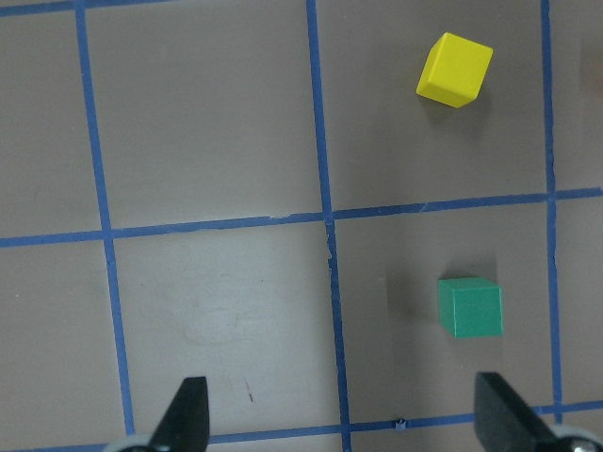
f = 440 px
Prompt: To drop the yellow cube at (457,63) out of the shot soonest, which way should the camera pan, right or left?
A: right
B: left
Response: B

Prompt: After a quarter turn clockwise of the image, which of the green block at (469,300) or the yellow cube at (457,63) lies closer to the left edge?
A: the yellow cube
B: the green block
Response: B

